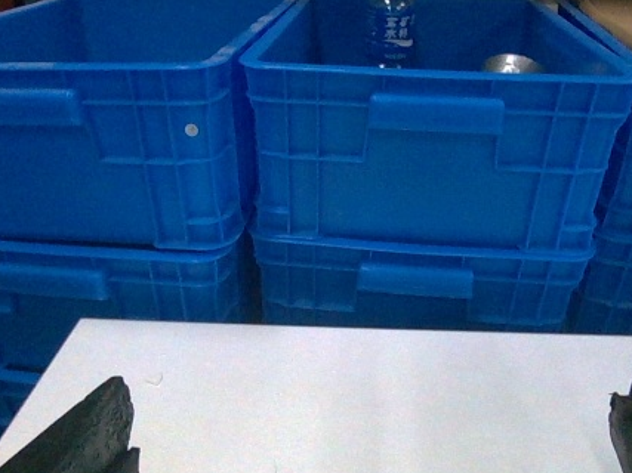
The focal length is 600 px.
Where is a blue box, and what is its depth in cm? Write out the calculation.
Pixel: (444, 152)
Opposite edges: (254, 112), (618, 125)
Size in the image = √((618 - 254)² + (125 - 112)²) = 364 px
Real size ≈ 29.2 cm
Depth = focal length × real size / size in the image = 600 × 29.2 / 364 = 48.1 cm
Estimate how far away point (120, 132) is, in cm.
47.0
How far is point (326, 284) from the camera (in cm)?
57.2
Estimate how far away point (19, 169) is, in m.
0.50
